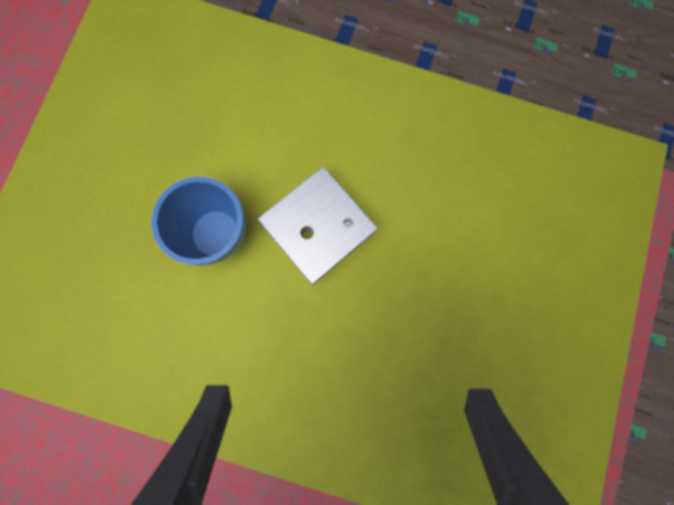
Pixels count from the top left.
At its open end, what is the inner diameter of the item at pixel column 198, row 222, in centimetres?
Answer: 5 cm
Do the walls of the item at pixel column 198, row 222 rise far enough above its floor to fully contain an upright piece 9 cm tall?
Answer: no
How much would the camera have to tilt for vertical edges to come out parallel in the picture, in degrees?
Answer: 81 degrees
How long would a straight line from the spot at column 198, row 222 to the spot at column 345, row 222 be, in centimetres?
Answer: 12 cm
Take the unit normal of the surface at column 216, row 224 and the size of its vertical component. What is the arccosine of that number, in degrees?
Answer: 0 degrees
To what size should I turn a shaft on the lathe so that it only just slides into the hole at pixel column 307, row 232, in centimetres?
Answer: 1 cm
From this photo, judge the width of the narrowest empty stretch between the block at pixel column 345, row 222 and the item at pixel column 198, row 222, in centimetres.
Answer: 1 cm
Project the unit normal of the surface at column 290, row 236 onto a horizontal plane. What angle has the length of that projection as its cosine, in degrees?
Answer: 90 degrees
